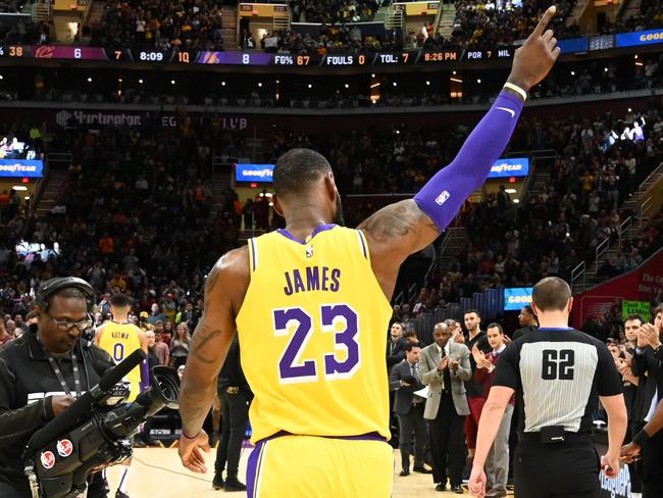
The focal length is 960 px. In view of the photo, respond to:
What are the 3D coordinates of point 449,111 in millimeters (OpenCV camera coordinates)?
(4513, -5256, 36719)

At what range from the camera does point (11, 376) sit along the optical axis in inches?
169

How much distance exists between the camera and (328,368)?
3006mm

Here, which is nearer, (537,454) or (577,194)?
(537,454)

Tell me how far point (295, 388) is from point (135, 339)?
7576mm

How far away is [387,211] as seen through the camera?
3.19 metres

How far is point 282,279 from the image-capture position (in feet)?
10.0

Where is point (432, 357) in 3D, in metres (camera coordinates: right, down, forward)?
(1.25, 1.34, 11.80)

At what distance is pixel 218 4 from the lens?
41.1 metres

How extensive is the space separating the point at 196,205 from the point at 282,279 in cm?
2886

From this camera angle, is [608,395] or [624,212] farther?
[624,212]

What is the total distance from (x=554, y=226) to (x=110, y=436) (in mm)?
23356

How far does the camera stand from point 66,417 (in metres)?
3.99

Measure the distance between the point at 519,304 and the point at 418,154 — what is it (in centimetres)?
1270

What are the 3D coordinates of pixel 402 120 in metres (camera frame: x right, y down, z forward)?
(2.77, -5.00, 37.47)

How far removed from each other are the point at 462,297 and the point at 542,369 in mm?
18255

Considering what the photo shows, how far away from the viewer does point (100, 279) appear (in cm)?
2638

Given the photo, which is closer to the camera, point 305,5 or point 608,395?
point 608,395

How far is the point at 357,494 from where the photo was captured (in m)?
2.93

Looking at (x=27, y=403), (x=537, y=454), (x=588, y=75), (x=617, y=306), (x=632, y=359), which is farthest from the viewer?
(x=588, y=75)

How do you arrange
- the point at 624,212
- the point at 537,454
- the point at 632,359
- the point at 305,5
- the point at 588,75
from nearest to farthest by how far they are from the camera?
the point at 537,454, the point at 632,359, the point at 624,212, the point at 588,75, the point at 305,5

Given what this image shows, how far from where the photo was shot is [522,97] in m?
3.39

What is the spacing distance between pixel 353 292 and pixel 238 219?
1138 inches
